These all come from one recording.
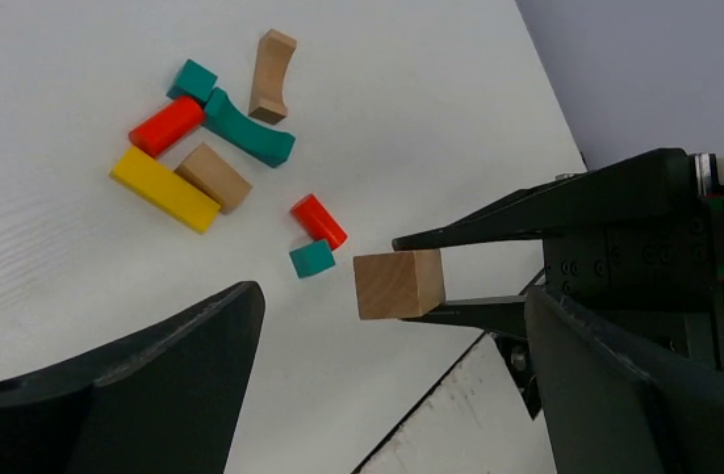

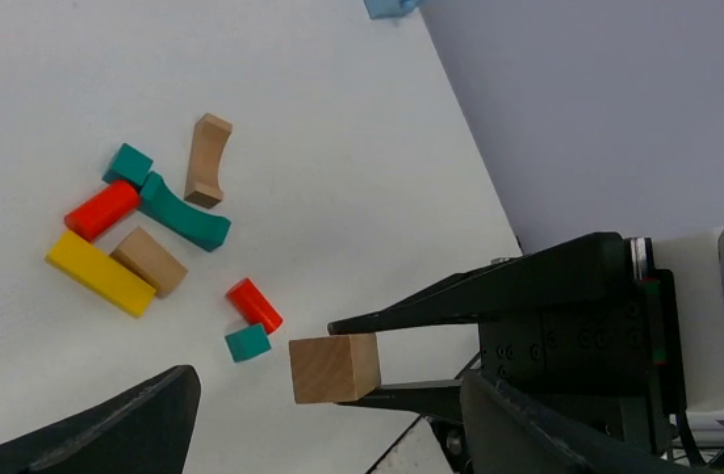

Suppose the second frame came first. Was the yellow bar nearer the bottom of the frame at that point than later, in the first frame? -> yes
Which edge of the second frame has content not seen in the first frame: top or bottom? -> top
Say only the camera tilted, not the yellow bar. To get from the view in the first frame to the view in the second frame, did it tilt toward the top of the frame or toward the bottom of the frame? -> toward the top of the frame
